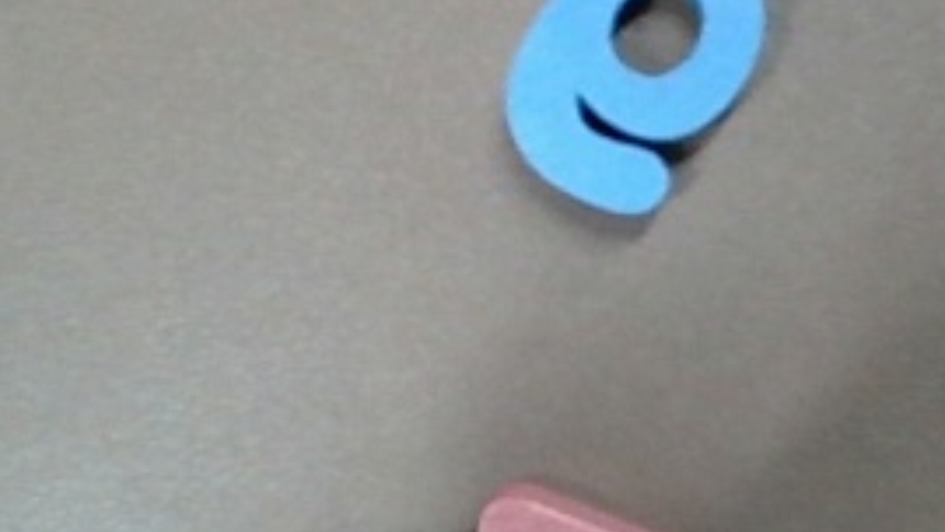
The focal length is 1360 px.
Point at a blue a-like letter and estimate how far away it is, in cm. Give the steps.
Position in the image: (572, 78)
Edge pixels: (546, 2), (718, 117)
Size in the image = sqrt((718 - 546)^2 + (117 - 2)^2) = 207 px
Actual size: about 2.3 cm
Depth = focal length * actual size / size in the image = 1360 * 2.3 / 207 = 15.1 cm
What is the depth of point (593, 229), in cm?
15.9
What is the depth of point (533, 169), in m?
0.16
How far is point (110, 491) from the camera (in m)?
0.16
